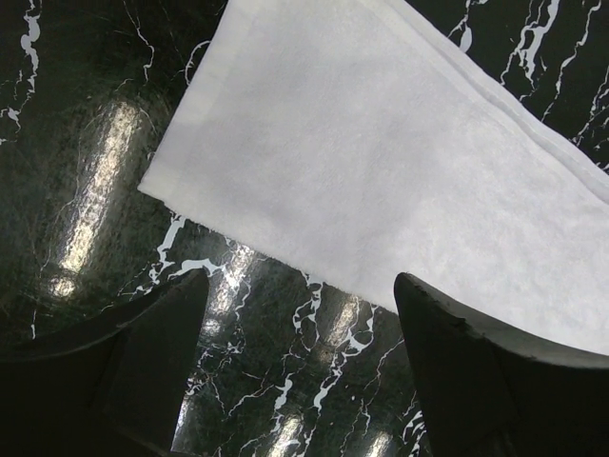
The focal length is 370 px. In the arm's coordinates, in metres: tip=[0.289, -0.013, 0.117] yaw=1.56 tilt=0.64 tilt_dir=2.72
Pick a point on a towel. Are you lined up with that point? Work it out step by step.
Towel: pixel (337, 138)
Where the gripper would land if it went straight down: (257, 217)
Error right in the picture ≈ 0.052 m
Error up in the picture ≈ 0.051 m
Picture right, in the arm's axes = (cos(yaw), sin(yaw)) = (cos(1.56), sin(1.56)) = (0.011, 1.000)
Picture up, in the arm's axes = (-sin(yaw), cos(yaw)) = (-1.000, 0.011)
Move = error right × picture right + error up × picture up = 0.052 × (0.011, 1.000) + 0.051 × (-1.000, 0.011) = (-0.050, 0.053) m
New position = tip + move = (0.289, -0.013) + (-0.050, 0.053) = (0.239, 0.040) m
Distance to move = √((-0.050)² + 0.053²) = 0.073 m
Lined up (within 0.02 m)? 0.073 ≥ 0.02, so no
